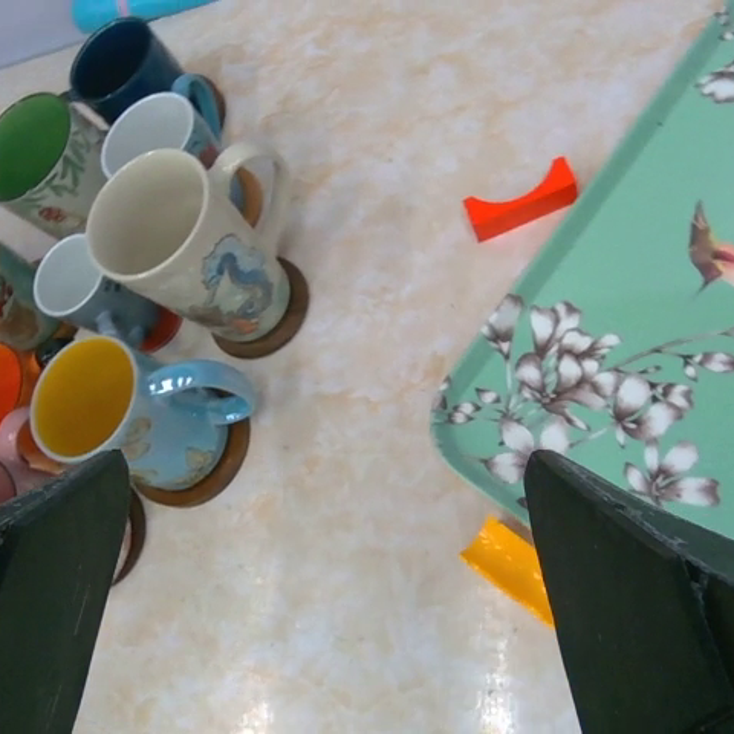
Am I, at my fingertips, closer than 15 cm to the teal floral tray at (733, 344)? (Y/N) N
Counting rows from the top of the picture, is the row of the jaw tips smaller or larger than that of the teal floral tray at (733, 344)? larger
